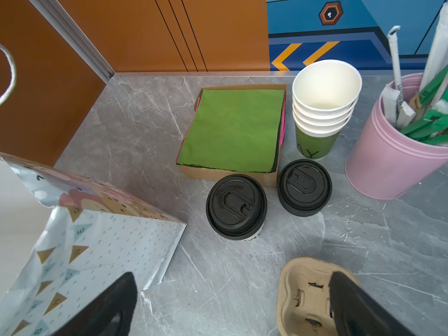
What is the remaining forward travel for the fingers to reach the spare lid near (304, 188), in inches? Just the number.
8.8
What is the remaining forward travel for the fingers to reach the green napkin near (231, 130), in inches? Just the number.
14.1
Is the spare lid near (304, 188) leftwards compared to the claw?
Nope.
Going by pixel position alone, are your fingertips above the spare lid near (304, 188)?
Nope.
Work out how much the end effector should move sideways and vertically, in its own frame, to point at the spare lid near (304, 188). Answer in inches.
4.7 right, then 3.3 down
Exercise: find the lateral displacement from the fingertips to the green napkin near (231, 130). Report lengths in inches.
0.3 left
